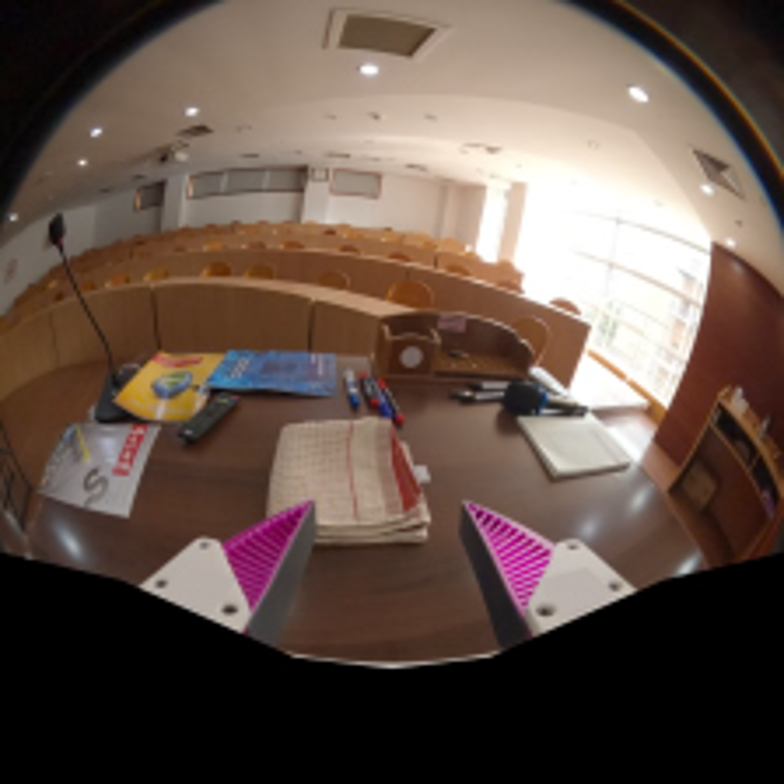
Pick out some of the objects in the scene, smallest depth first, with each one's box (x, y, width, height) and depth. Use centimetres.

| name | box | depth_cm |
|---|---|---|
| folded beige cloth | [266, 416, 164, 126] | 39.3 |
| black remote control | [178, 392, 60, 52] | 48.2 |
| yellow book | [116, 354, 108, 70] | 52.1 |
| white notebook | [518, 413, 112, 67] | 55.2 |
| blue book | [206, 350, 130, 46] | 63.0 |
| black microphone | [504, 382, 84, 34] | 63.8 |
| wooden desk organizer | [374, 312, 158, 66] | 66.8 |
| wooden chair | [511, 315, 39, 49] | 214.0 |
| wooden chair | [315, 270, 35, 20] | 250.9 |
| wooden chair | [385, 280, 49, 28] | 258.9 |
| wooden chair | [242, 262, 34, 18] | 267.6 |

